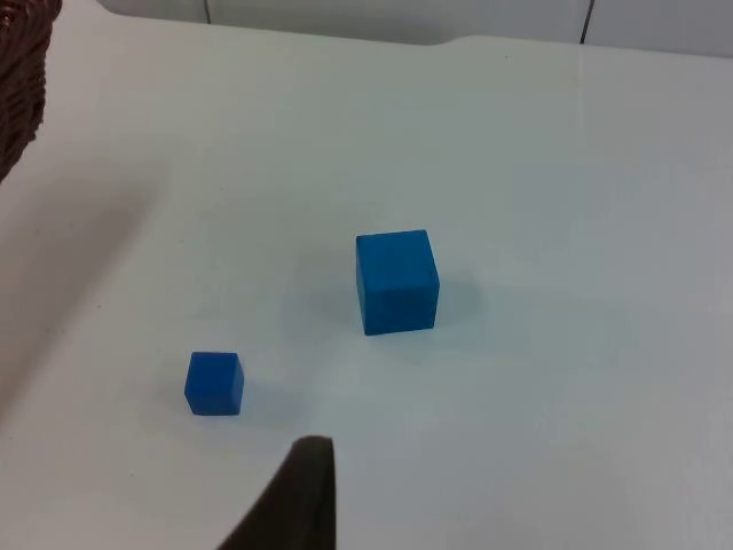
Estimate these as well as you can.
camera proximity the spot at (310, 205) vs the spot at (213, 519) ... the spot at (213, 519)
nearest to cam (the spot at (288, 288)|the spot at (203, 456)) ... the spot at (203, 456)
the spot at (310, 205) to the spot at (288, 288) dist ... 0.09 m
